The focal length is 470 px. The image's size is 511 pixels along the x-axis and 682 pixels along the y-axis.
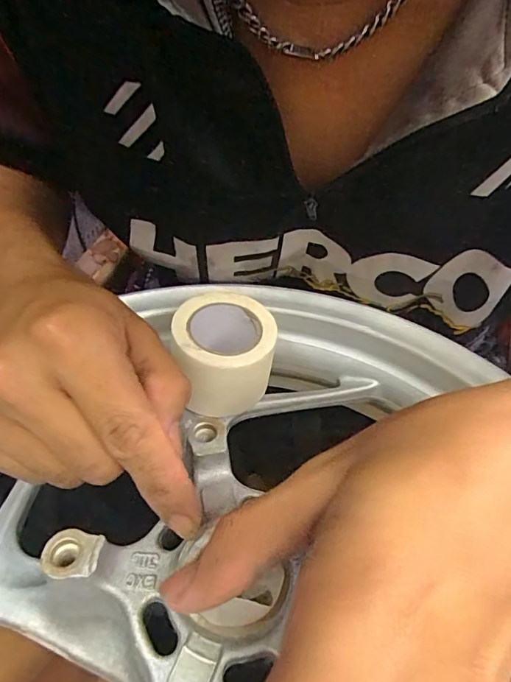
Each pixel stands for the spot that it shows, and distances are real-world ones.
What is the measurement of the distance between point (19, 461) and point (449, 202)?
8.70 inches

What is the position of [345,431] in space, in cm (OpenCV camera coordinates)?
(6.8, 6.8, 35.4)

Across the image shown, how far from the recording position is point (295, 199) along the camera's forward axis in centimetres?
24.2

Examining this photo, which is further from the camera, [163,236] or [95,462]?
[163,236]

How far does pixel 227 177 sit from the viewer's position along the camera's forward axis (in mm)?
243

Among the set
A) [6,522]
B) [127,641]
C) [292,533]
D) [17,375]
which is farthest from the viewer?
[6,522]

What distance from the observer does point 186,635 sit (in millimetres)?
165

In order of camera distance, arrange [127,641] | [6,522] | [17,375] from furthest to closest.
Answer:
1. [6,522]
2. [127,641]
3. [17,375]

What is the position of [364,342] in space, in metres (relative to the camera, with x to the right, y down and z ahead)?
(0.070, 0.001, 0.304)

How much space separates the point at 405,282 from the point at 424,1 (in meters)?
0.140

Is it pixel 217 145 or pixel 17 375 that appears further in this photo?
pixel 217 145

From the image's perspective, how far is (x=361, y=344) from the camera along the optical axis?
0.305 m

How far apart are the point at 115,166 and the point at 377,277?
167mm

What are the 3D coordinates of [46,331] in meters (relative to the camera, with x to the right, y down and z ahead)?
(-0.073, -0.003, 0.164)

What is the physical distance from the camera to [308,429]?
0.360m

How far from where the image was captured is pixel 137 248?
311 mm

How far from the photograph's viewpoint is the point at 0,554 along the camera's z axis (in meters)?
0.220

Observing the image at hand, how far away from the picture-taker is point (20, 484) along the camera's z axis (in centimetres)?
24.7

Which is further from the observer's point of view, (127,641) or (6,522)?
(6,522)

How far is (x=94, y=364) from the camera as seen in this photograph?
166 mm

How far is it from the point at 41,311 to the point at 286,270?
0.580ft

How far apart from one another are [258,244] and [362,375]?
0.361 ft
